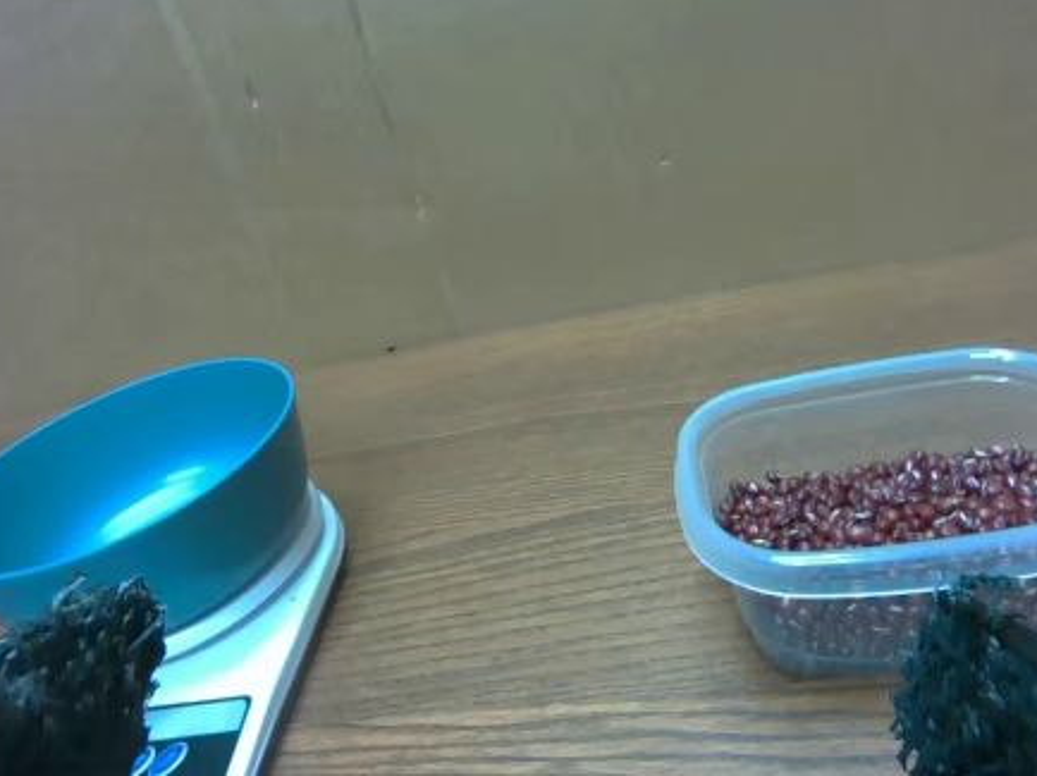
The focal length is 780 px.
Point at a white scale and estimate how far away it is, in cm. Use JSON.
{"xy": [232, 664], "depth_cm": 33.4}
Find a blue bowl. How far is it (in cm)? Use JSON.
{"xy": [149, 488], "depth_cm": 43.2}
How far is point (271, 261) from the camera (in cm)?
63.2
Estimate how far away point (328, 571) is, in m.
0.384
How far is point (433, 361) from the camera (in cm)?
61.7
